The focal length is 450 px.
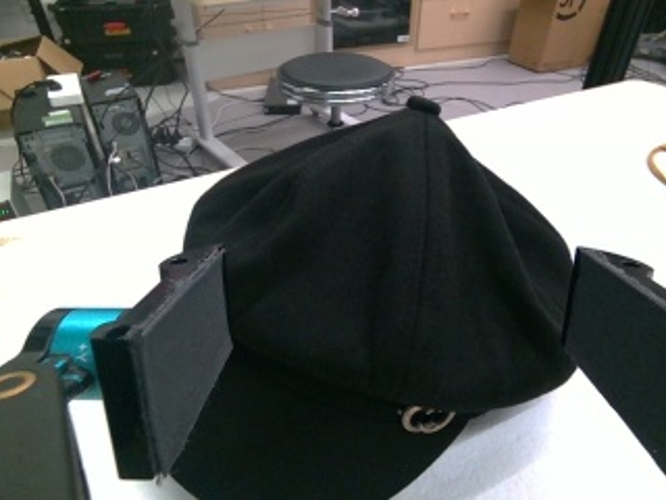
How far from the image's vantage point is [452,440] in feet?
0.710

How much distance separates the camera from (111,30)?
2308mm

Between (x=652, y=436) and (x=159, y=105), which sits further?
(x=159, y=105)

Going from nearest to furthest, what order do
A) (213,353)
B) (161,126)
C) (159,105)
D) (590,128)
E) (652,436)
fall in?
(652,436)
(213,353)
(590,128)
(161,126)
(159,105)

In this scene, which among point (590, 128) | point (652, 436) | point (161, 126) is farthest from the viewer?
point (161, 126)

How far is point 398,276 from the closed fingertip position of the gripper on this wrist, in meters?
0.076

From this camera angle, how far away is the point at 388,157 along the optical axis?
21.4 centimetres

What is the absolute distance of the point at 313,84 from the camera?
1109 millimetres

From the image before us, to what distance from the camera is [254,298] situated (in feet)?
0.630

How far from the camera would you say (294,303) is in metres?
0.190

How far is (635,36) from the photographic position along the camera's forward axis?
1.229 meters

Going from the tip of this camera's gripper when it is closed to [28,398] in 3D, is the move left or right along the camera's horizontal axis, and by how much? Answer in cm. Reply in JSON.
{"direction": "left", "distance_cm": 5.4}

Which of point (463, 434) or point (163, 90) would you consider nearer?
point (463, 434)

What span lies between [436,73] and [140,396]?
2.946 metres

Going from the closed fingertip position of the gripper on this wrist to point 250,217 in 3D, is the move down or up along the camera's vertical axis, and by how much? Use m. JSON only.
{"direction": "up", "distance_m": 0.023}

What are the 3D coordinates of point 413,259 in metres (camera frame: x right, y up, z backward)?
(0.034, -0.004, -0.190)

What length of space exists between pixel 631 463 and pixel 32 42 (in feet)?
8.833

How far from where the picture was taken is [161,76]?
249.0cm

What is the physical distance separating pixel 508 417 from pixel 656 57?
3.830 m

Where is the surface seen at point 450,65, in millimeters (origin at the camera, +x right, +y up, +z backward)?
(757, 1182, -2856)

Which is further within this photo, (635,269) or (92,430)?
(92,430)

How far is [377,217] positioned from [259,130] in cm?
195.1

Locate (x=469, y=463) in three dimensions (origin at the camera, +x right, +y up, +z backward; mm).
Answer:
(64, -101, -209)

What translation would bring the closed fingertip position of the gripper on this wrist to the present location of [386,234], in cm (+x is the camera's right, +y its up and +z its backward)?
(0.8, 1.4, -8.4)

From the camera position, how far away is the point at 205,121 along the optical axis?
177.1 centimetres

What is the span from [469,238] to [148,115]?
2187 mm

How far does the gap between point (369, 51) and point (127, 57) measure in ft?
4.389
